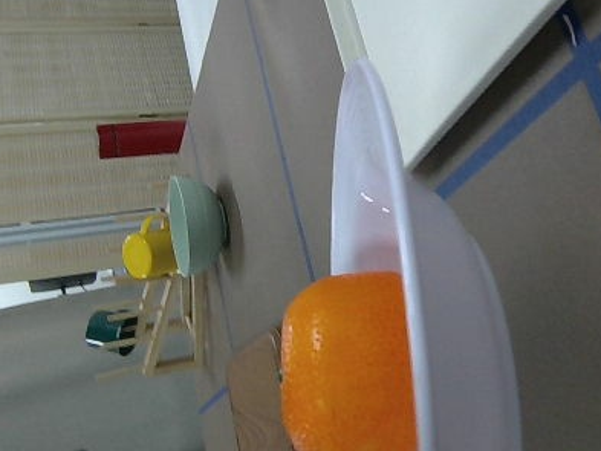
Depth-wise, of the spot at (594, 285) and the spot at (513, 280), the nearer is the spot at (594, 285).
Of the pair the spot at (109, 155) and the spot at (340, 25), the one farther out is the spot at (109, 155).
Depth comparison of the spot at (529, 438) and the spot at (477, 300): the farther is the spot at (529, 438).
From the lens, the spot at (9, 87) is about 1.969 metres away.
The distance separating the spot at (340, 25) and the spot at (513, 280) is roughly 0.222 metres.
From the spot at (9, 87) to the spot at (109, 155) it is 0.860 metres.
